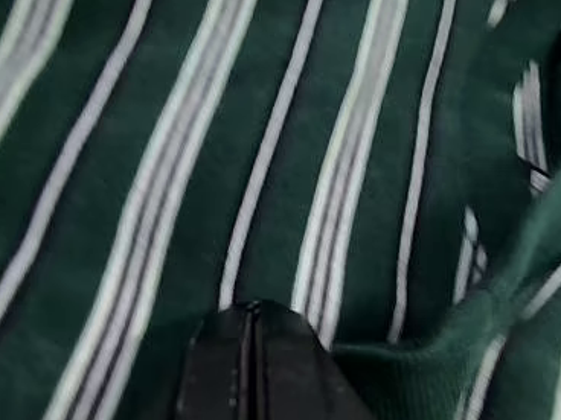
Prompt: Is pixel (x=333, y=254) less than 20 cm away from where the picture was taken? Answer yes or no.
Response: Yes.

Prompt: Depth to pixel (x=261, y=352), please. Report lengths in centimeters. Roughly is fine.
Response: 7 cm.

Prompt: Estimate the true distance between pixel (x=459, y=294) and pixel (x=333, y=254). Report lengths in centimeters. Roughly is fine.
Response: 3 cm.

